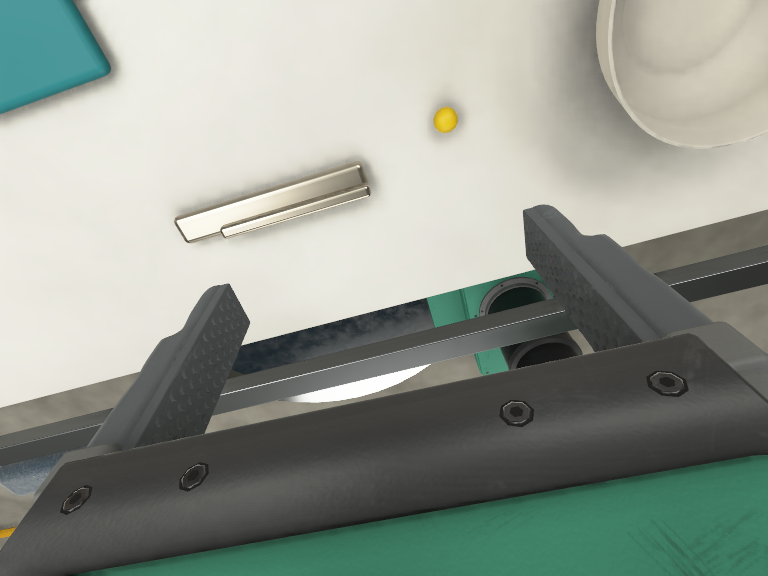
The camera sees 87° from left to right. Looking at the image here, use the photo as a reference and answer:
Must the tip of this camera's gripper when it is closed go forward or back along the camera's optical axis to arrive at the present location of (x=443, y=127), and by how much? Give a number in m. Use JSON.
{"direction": "forward", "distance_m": 0.164}

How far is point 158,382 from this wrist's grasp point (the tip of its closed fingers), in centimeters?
8.0

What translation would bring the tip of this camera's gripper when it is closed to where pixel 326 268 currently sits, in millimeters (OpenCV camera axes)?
(-55, -13, 249)

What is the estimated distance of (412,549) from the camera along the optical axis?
45 millimetres

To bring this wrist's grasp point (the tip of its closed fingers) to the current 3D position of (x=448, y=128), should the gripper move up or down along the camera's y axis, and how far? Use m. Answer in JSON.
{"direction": "up", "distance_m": 0.119}

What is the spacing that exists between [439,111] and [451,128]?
0.053 ft

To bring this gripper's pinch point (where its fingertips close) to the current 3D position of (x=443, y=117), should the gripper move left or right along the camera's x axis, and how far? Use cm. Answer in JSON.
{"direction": "right", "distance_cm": 4.9}

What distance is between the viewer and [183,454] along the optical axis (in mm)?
67

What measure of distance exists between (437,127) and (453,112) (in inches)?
0.64

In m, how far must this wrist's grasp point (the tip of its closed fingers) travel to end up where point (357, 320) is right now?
1.261

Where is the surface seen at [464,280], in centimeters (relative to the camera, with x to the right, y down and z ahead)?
(8.3, -0.8, 41.5)

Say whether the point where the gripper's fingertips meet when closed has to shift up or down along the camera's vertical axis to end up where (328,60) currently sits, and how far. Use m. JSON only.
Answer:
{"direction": "up", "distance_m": 0.167}

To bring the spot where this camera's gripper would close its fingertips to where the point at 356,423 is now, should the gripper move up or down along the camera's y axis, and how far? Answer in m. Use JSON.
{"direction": "down", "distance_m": 0.028}

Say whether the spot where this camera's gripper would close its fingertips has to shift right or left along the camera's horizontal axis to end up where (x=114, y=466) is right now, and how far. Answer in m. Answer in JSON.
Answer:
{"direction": "left", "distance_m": 0.044}

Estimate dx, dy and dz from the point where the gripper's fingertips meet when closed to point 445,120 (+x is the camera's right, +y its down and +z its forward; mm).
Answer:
(51, -124, 161)

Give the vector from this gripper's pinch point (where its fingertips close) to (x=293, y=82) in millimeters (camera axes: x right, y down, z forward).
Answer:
(-68, -153, 160)

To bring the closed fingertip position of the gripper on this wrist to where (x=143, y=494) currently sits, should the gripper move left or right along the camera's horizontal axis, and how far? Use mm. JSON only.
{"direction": "left", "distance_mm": 35}

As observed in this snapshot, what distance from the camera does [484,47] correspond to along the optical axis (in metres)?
0.305

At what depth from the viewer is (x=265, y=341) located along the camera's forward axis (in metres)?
1.441

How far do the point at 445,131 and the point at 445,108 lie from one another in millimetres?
17
